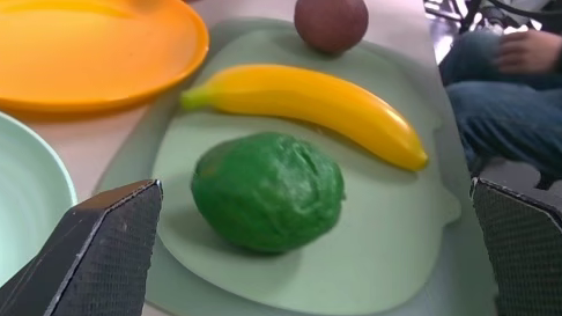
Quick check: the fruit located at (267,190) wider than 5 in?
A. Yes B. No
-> B.
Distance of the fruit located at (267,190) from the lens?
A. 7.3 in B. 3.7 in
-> A.
